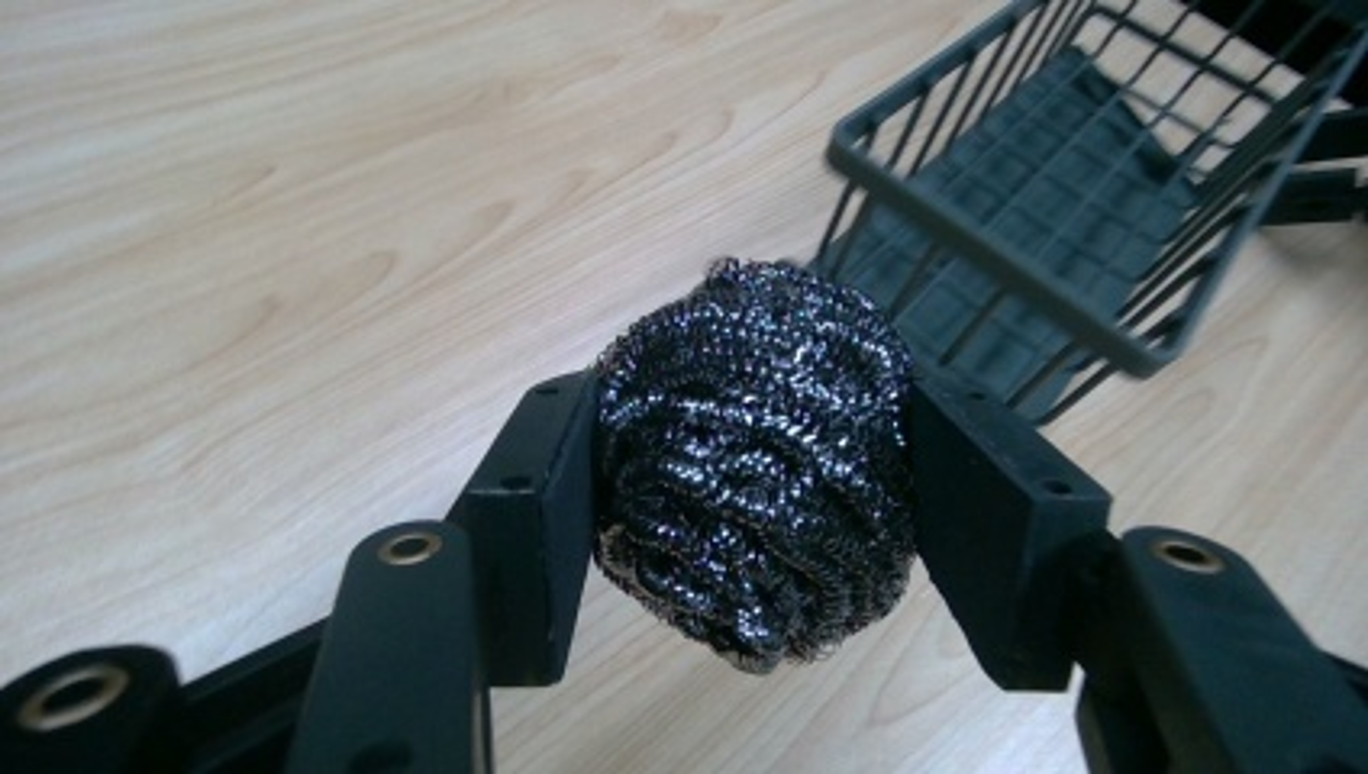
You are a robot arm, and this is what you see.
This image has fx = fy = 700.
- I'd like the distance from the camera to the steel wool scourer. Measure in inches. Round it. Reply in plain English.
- 3 in, roughly.
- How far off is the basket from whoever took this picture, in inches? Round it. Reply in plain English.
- It's 12 in away.
